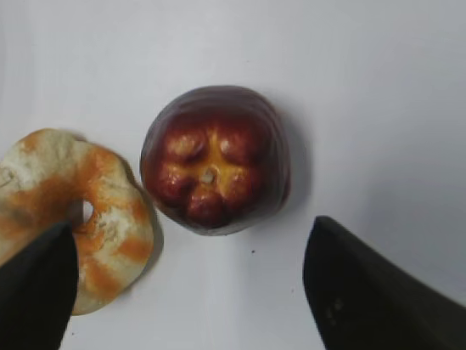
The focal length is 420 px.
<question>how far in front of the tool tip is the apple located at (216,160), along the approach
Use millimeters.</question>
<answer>Approx. 43 mm.</answer>
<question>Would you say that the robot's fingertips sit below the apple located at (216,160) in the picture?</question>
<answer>Yes.</answer>
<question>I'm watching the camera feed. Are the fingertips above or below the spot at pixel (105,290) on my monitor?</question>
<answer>Above.</answer>
